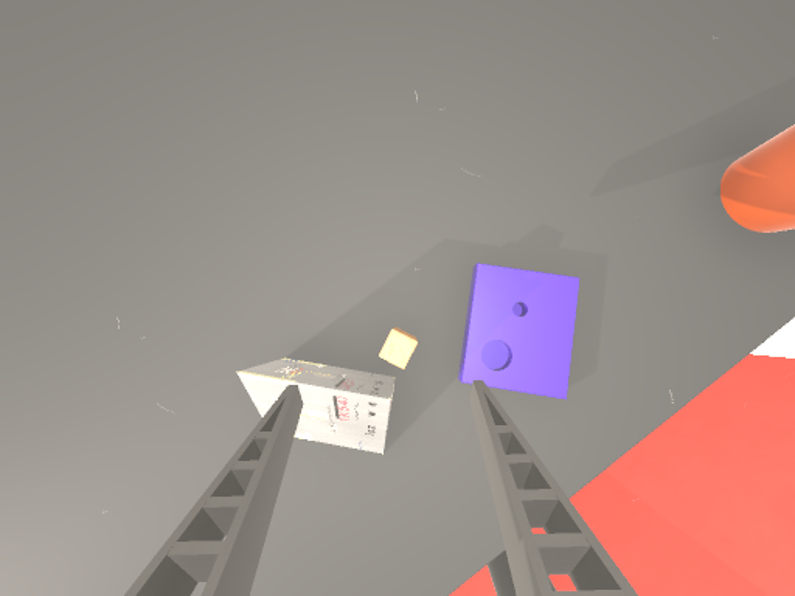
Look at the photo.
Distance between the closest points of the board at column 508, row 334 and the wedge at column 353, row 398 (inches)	2
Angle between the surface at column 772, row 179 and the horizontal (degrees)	83
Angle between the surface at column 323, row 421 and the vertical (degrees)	41
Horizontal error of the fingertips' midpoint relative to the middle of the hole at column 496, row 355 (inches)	3
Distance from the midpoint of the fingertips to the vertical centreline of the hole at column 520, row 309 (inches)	4
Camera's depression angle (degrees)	85
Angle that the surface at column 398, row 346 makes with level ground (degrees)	0
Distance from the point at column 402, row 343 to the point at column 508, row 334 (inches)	3
